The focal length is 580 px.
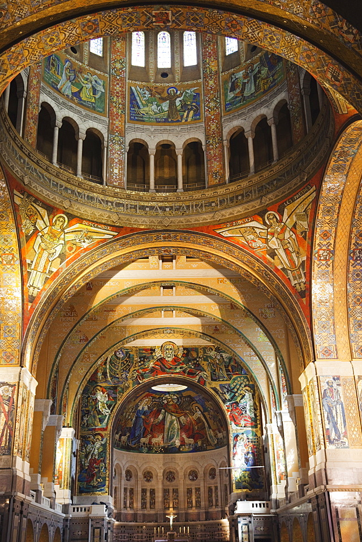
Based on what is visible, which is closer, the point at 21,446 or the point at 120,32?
the point at 120,32

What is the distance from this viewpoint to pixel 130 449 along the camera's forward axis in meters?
33.0

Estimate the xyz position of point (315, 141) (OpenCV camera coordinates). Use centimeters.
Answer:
(374, -360, 1619)

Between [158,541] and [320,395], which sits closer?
[320,395]

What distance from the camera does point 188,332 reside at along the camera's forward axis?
26.7 m

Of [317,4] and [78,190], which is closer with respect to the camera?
[317,4]

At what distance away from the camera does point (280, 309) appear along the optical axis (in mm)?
19438

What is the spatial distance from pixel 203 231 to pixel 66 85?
22.0 ft

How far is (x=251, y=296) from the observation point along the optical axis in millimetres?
23326

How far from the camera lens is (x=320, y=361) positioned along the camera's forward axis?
1745 centimetres

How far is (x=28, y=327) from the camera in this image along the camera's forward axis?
18.0 m

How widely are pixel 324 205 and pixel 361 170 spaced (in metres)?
1.66

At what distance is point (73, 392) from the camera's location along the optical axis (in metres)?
25.8

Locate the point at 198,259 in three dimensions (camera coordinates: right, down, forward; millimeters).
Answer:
(701, -449, 23640)

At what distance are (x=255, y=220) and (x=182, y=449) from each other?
19.4 m

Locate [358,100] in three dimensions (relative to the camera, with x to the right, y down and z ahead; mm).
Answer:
(2997, -2874, 9783)

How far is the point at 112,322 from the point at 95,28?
50.6 feet

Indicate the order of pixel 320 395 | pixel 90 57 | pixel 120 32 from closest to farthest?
pixel 120 32
pixel 320 395
pixel 90 57

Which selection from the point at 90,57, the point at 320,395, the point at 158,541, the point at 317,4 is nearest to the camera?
the point at 317,4

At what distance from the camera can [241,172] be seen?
65.7 ft

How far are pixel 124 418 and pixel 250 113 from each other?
740 inches

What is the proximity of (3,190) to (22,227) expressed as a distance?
1.35m

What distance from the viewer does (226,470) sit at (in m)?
30.6
